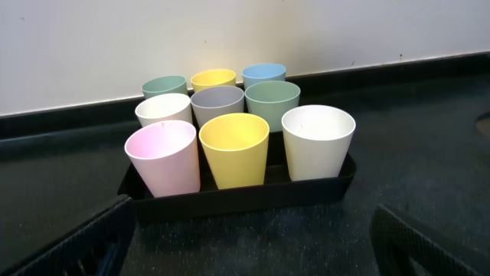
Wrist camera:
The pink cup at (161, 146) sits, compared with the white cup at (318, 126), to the left in the photo.
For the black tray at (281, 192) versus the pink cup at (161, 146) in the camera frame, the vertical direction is down.
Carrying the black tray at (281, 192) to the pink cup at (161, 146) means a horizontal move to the left in the frame.
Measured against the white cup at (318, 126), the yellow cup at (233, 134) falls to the left in the image.
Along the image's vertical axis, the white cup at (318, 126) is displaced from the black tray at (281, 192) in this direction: up.
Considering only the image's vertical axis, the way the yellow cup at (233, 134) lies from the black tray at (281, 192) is up.
